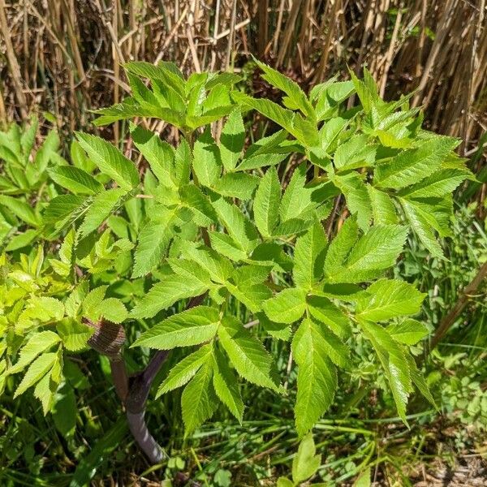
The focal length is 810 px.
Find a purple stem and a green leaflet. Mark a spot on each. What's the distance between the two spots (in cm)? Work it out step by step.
Purple stem: at (141, 400), depth ≈ 69.2 cm
Green leaflet: at (312, 376), depth ≈ 53.7 cm
Gap in the image plane ≈ 14.1 cm
Depth gap = 69.2 − 53.7 = 15.5 cm
Total distance = √(gap in the image plane² + depth gap²) = √(14.1² + 15.5²) = 21.0 cm
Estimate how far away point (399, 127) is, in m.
0.601
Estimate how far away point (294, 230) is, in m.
0.565
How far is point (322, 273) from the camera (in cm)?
57.3
